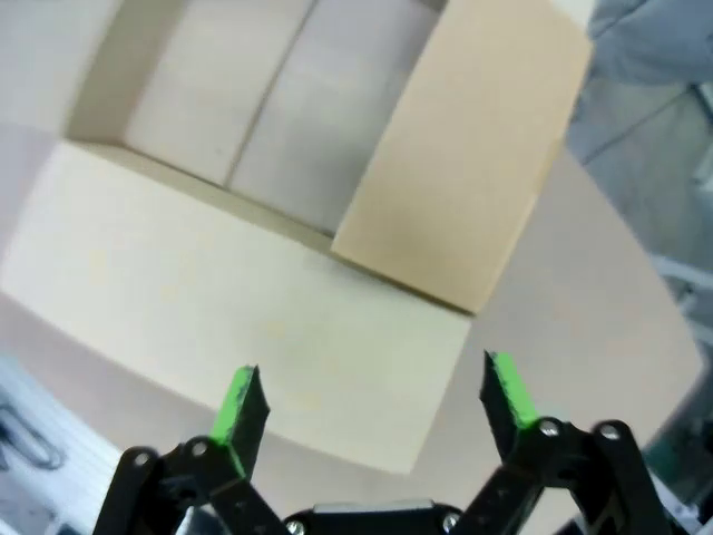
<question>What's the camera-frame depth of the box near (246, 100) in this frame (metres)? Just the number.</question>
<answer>0.329</answer>
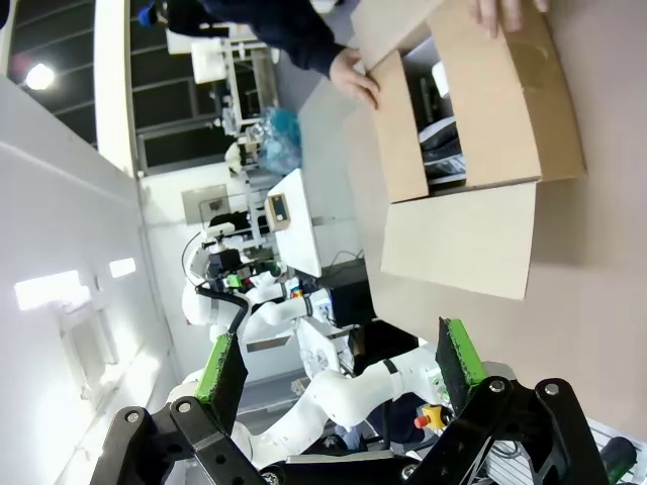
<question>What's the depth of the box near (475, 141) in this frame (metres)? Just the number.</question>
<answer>0.408</answer>
